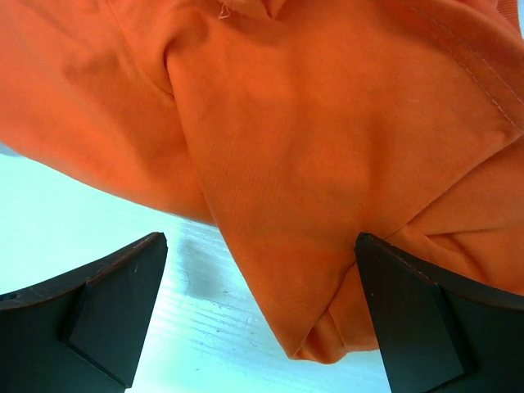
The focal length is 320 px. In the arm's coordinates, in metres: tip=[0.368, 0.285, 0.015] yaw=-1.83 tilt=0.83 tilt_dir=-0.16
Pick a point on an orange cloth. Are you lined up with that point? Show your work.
Orange cloth: at (299, 124)
Spot straight below the gripper: (259, 240)
Error right in the picture: about 0.018 m
Error up in the picture: about 0.052 m
Picture right, in the arm's axes = (cos(yaw), sin(yaw)) = (cos(-1.83), sin(-1.83)) = (-0.256, -0.967)
Picture up, in the arm's axes = (-sin(yaw), cos(yaw)) = (0.967, -0.256)
Move = error right * picture right + error up * picture up = 0.018 * (-0.256, -0.967) + 0.052 * (0.967, -0.256) = (0.046, -0.031) m
Goal = tip + move = (0.368, 0.285) + (0.046, -0.031) = (0.414, 0.254) m
Length of the move = sqrt(0.046^2 + (-0.031)^2) = 0.055 m
Lined up (within 0.02 m)? 0.055 >= 0.02, so no
